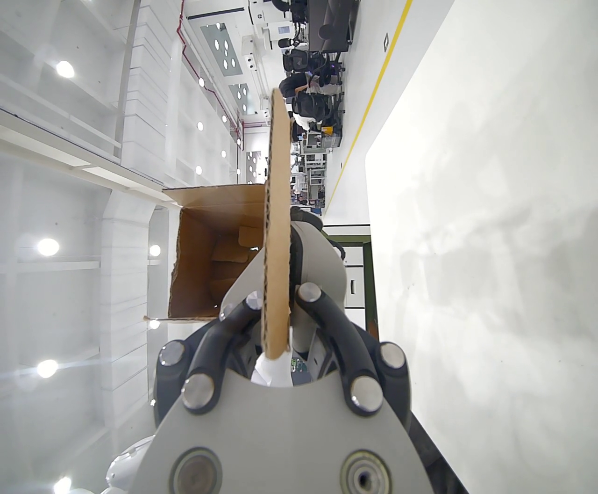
Q: Identify the one closer to the camera: the surface at (497, 431) or the surface at (185, 128). Reply in plain English.
A: Looking at the surface at (497, 431) and the surface at (185, 128), what sits nearer the lens is the surface at (497, 431).
Q: Depth of the surface at (365, 119) from the viewer in feet? Reply in plain English.
A: The surface at (365, 119) has a depth from the camera of 8.4 ft.
Q: From this vantage point, how far off is the surface at (434, 64) in feet? Reply in plain English.
A: The surface at (434, 64) is at a depth of 0.9 ft.
Q: What's the z-distance of the surface at (358, 175) from the camera in feet? Reply in plain English.
A: The camera's distance to the surface at (358, 175) comes out to 9.3 ft.
Q: For this photo, is the surface at (182, 173) or the surface at (402, 244) closer to the camera? Reply in plain English.
A: Of the surface at (182, 173) and the surface at (402, 244), the shallower in depth is the surface at (402, 244).
Q: Could you work out the distance between the surface at (434, 64) and the surface at (358, 175) in feet? Reply in plain English.
A: Going straight from the surface at (434, 64) to the surface at (358, 175) covers 8.9 ft.
Q: Taking depth into account, what's the distance between the surface at (182, 173) and the surface at (185, 128) in feet? Reply in plain English.
A: The distance from the surface at (182, 173) to the surface at (185, 128) is 3.8 ft.
